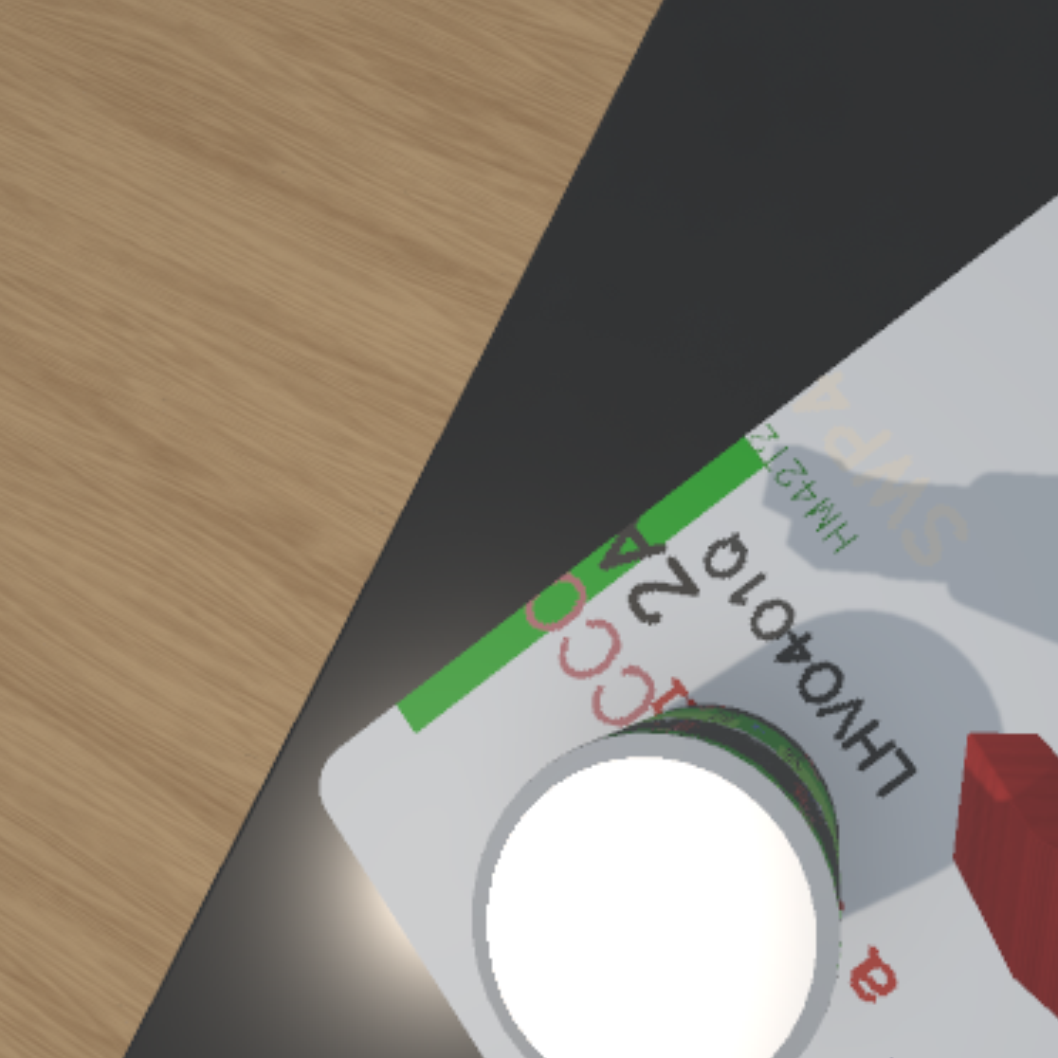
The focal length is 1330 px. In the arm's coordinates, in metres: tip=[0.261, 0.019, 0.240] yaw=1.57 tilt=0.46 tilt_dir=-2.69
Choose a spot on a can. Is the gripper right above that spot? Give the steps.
Can: pixel (664, 914)
Spot straight below the gripper: (687, 693)
Error right in the image ≈ 0.010 m
Error up in the image ≈ -0.033 m
Image right, in the arm's axes = (cos(yaw), sin(yaw)) = (cos(1.57), sin(1.57)) = (0.001, 1.000)
Image up, in the arm's axes = (-sin(yaw), cos(yaw)) = (-1.000, 0.001)
Move = error right · image right + error up · image up = 0.010 · (0.001, 1.000) + (-0.033) · (-1.000, 0.001) = (0.033, 0.010) m
Target = tip + move = (0.261, 0.019) + (0.033, 0.010) = (0.294, 0.029) m
Distance to move = √(0.033² + 0.010²) = 0.034 m
Lined up (within 0.02 m)? 0.034 ≥ 0.02, so no
